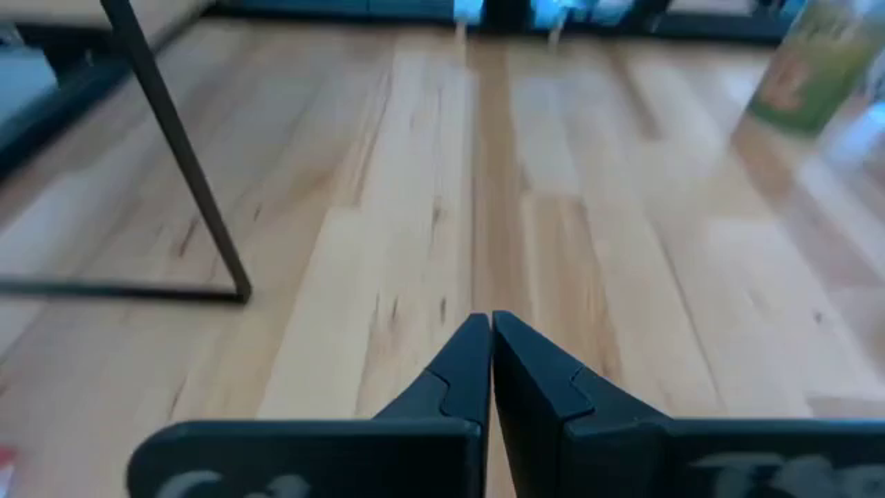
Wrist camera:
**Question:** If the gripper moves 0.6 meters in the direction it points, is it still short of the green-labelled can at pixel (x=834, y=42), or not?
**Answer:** no

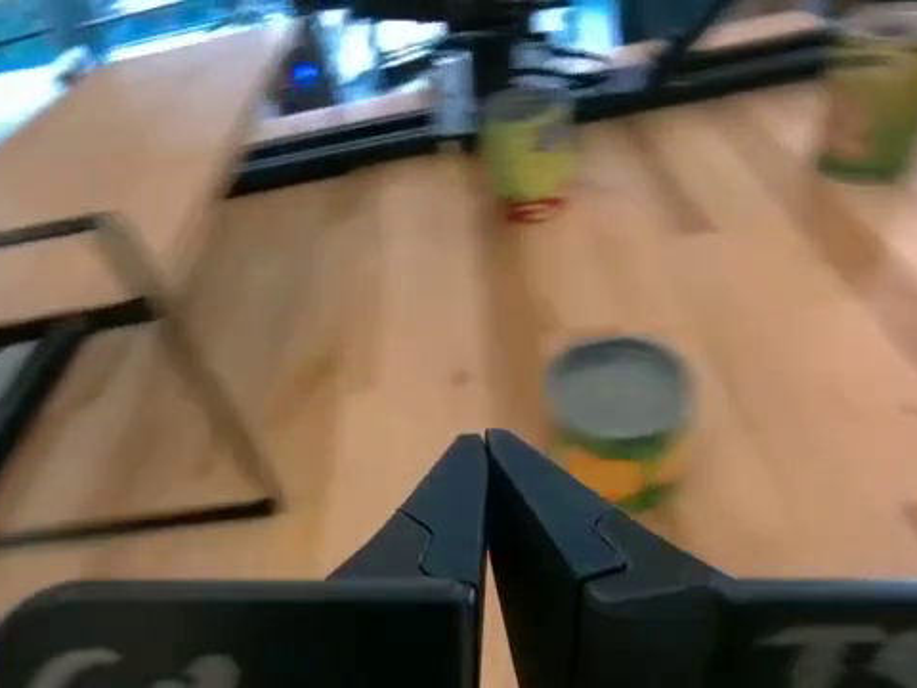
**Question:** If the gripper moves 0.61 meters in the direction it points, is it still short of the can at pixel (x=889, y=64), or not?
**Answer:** no

